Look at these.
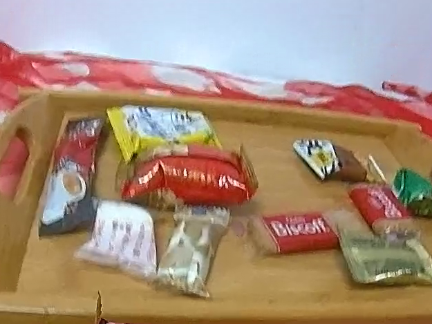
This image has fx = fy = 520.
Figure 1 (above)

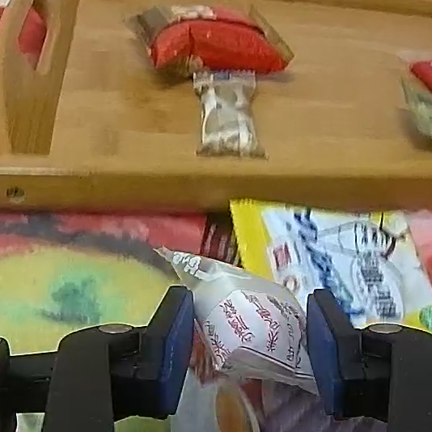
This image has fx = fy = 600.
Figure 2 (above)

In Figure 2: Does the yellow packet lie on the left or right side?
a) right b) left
a) right
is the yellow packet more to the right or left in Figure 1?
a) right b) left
b) left
